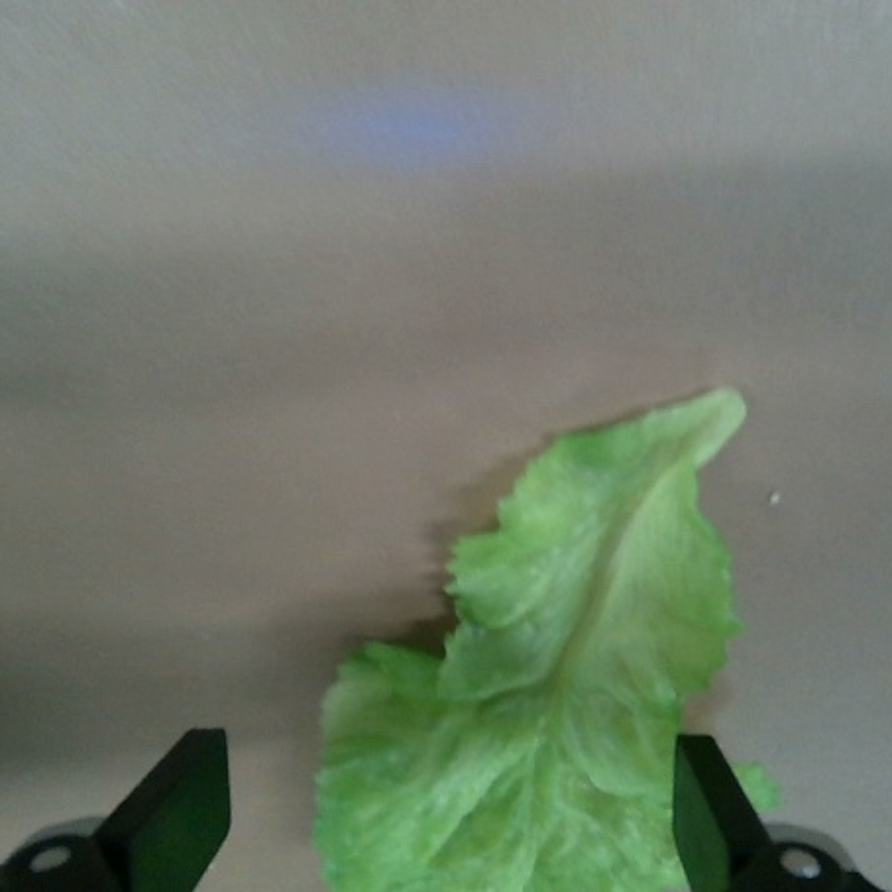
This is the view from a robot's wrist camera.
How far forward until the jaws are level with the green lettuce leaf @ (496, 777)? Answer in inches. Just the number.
0.9
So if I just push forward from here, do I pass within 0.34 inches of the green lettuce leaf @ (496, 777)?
Nope.
